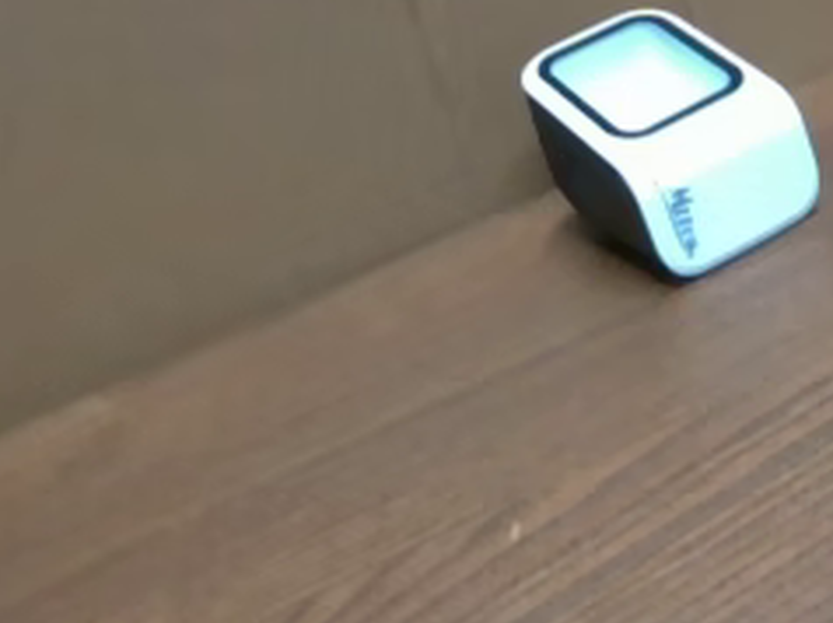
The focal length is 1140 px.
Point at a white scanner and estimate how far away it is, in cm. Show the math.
Position in the image: (670, 145)
Endpoints: (564, 192), (780, 84)
Size in the image = √((780 − 564)² + (192 − 84)²) = 241 px
True size ≈ 11.1 cm
Depth = focal length × true size ÷ size in the image = 1140 × 11.1 ÷ 241 = 52.5 cm
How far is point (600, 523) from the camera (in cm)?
38.7
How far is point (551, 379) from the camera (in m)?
0.48
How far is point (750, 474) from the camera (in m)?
0.38
